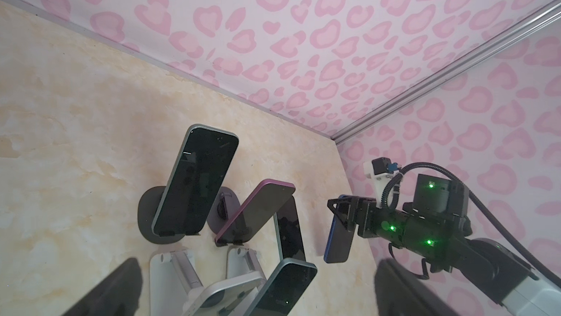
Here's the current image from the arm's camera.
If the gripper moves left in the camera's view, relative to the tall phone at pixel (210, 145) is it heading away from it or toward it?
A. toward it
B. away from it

A

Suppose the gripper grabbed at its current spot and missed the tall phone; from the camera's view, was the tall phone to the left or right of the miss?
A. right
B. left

B

